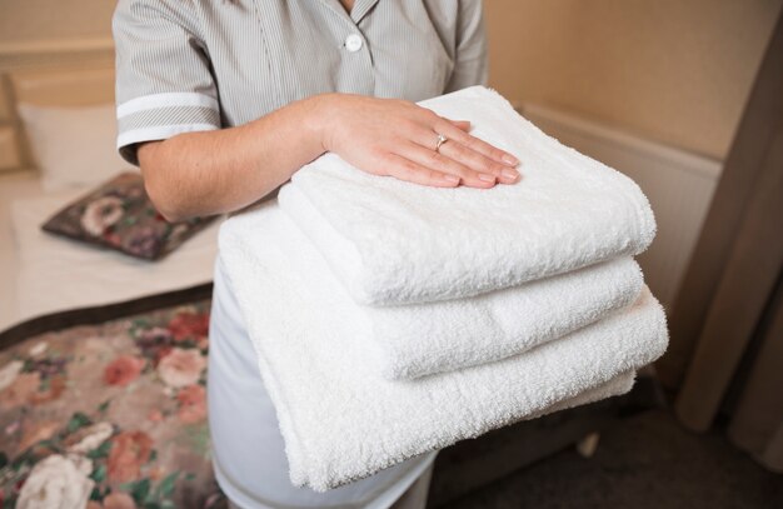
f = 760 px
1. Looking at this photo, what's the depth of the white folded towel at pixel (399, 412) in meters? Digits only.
0.591
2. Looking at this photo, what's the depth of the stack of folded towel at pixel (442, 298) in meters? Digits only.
0.576
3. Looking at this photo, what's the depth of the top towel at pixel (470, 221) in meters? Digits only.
0.584
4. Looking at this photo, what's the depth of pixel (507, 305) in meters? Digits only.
0.612
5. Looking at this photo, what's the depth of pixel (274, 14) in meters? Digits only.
0.746
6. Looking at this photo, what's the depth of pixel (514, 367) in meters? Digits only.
0.632
